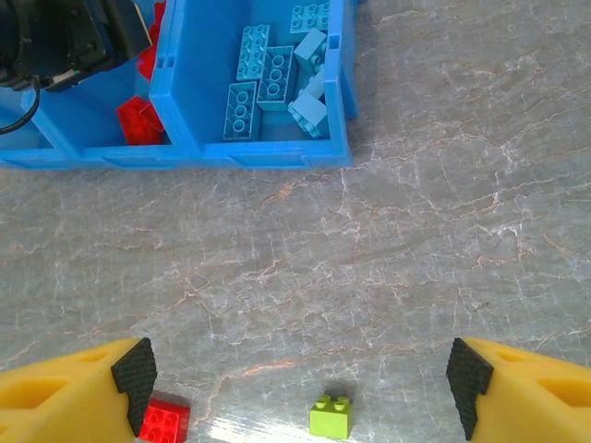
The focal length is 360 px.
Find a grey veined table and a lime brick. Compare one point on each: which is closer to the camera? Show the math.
Grey veined table: at (415, 230), depth ≈ 32.9 cm
Lime brick: at (331, 415), depth ≈ 29.0 cm
Comparison: 29.0 < 32.9
Closer to the camera: lime brick
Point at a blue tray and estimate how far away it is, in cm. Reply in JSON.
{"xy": [277, 157], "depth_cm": 33.1}
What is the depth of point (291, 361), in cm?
34.0
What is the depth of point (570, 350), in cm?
27.7
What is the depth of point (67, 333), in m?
0.422
